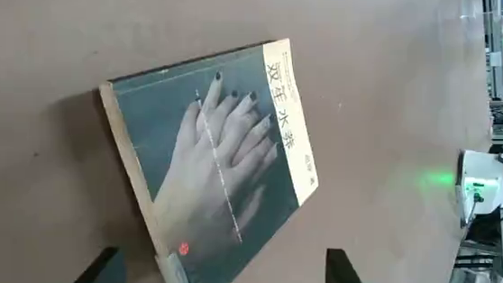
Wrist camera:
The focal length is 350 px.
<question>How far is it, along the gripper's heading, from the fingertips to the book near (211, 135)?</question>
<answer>107 millimeters.</answer>
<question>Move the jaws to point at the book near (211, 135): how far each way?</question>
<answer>19 millimeters to the left / 41 millimeters up.</answer>
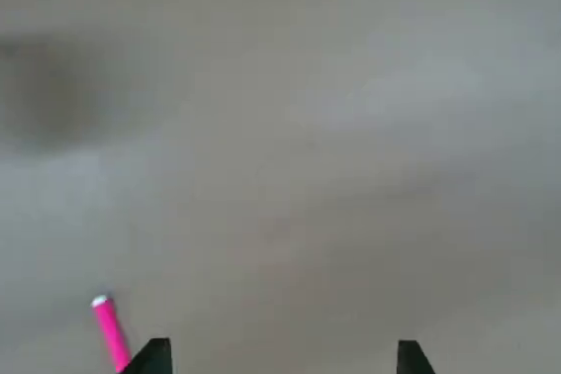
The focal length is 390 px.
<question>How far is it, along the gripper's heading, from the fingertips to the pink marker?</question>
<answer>263 millimeters.</answer>
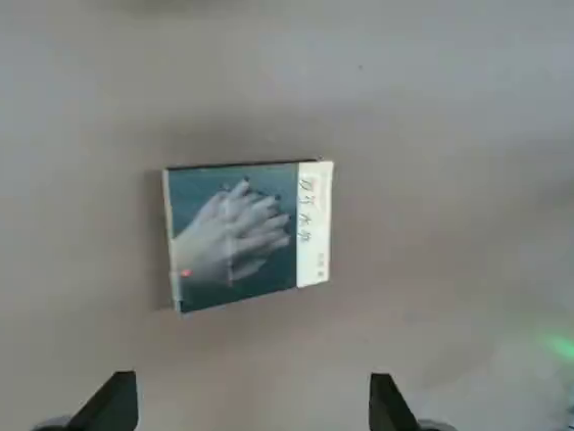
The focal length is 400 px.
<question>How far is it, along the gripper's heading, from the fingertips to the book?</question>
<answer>320 millimeters.</answer>
